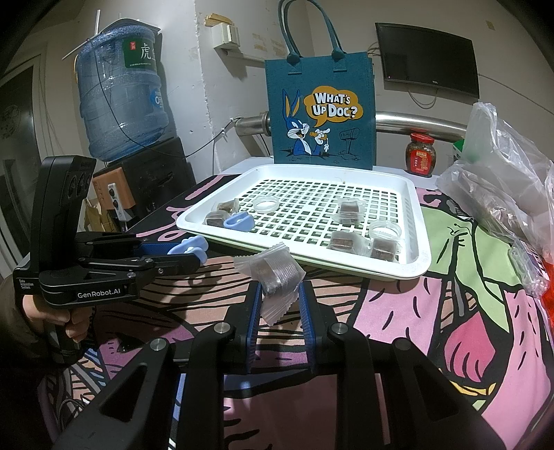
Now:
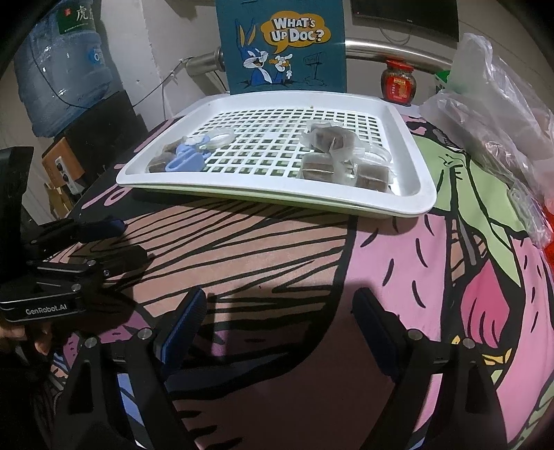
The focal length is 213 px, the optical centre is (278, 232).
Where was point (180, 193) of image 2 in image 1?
[232, 246]
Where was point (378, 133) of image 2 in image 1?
[396, 209]
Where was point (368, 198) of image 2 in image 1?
[378, 266]
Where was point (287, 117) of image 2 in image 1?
[322, 191]
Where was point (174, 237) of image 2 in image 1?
[224, 280]
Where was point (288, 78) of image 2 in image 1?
[325, 151]
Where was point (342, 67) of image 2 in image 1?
[372, 143]
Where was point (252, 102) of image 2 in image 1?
[294, 174]
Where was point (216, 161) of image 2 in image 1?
[264, 225]
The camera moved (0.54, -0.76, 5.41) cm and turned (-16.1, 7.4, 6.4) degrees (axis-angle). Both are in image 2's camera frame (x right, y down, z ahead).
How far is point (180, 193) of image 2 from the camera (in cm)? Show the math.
Same point in image 1: (232, 246)
Lens distortion: too large to triangulate
Depth ≈ 19.5 cm
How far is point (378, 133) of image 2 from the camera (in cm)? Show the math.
Same point in image 1: (396, 209)
Lens distortion: too large to triangulate
Depth ≈ 22.8 cm
